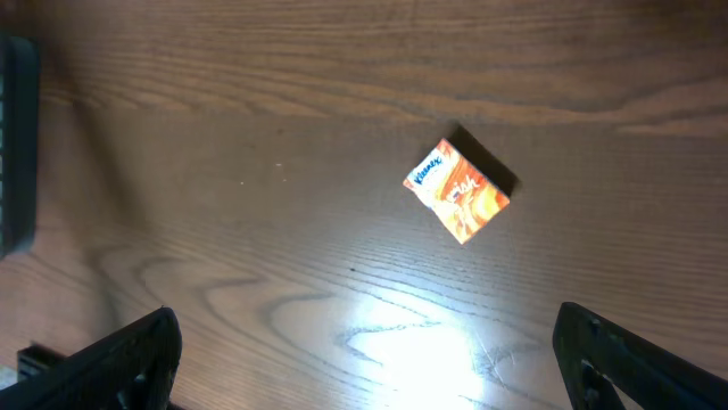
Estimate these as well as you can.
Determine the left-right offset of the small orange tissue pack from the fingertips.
right: 7.5 cm
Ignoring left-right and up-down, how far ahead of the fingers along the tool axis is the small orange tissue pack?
19.9 cm
